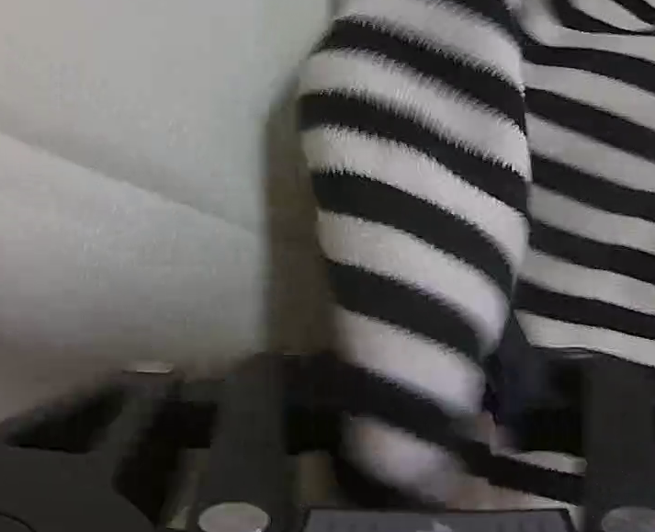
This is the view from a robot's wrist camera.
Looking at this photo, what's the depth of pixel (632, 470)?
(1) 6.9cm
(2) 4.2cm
(1)
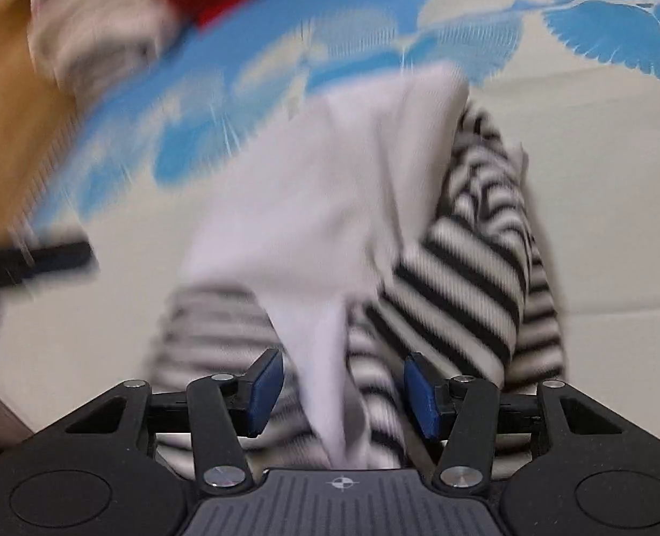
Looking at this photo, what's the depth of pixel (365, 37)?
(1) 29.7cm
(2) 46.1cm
(2)
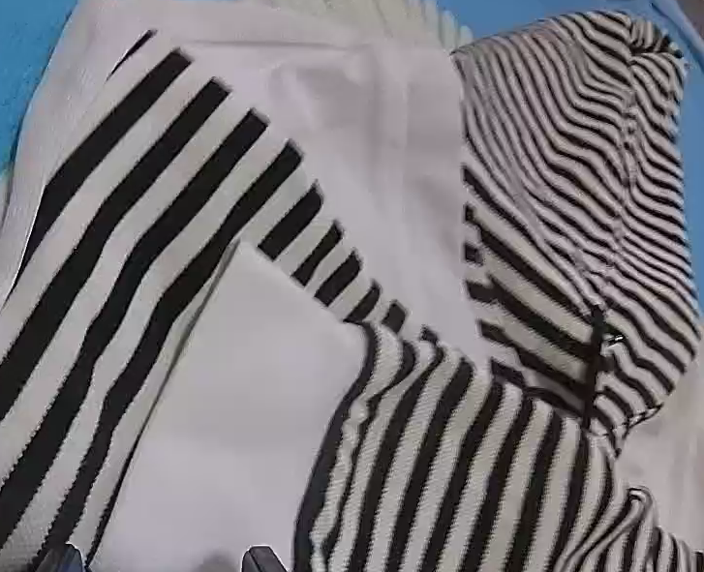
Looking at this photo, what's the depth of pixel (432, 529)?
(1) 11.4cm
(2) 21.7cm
(2)
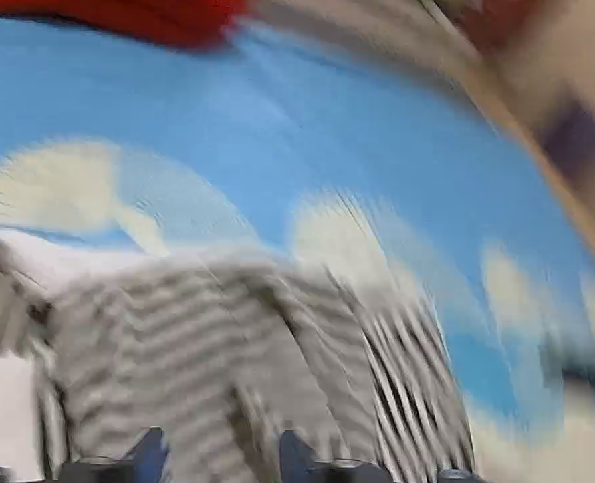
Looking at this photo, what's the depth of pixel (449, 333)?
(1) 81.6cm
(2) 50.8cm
(2)
